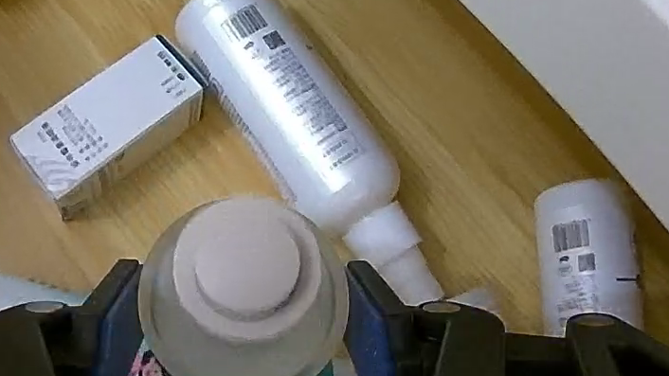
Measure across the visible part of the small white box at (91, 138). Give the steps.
Real size ≈ 6.5 cm
Edges: (35, 181), (191, 64)
Size in pixels = √((191 - 35)² + (181 - 64)²) = 195 px
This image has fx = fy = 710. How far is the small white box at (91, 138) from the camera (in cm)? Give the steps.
Depth = focal length × real size / size in pixels = 710 × 6.5 / 195 = 23.7 cm
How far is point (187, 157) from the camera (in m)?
0.25
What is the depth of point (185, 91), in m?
0.23
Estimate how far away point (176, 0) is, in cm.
27.9
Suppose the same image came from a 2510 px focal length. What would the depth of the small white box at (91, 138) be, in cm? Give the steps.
Depth = focal length × real size / size in pixels = 2510 × 6.5 / 195 = 83.7 cm
